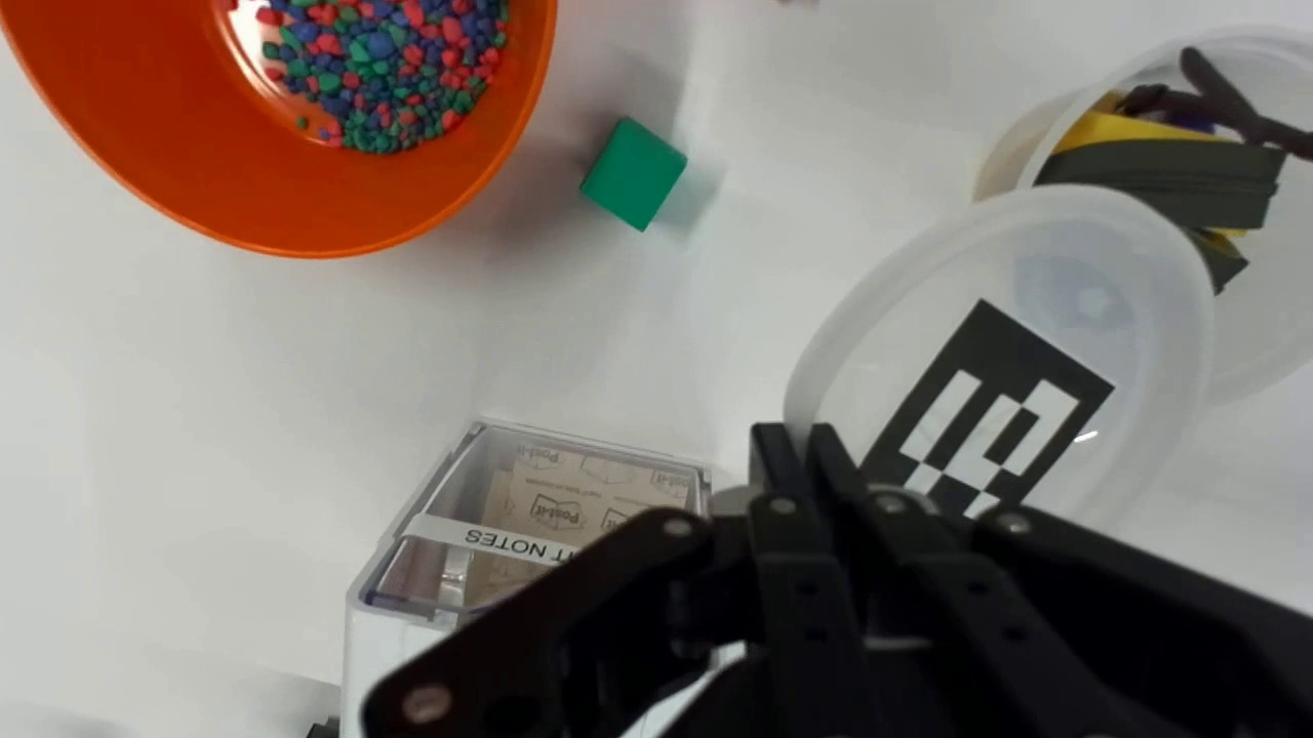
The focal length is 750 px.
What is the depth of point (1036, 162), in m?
0.226
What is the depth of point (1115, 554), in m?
0.112
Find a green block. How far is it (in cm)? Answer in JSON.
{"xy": [633, 174], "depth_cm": 27.5}
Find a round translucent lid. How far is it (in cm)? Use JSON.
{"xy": [1117, 431], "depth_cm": 19.4}
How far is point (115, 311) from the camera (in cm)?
34.3
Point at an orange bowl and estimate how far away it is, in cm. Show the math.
Location: (154, 133)
Edges: (67, 129), (524, 129)
Span in the image = 524 - 67 = 457 px
Real span ~ 15.1 cm
Depth = focal length * real span / span in the image = 750 * 15.1 / 457 = 24.8 cm
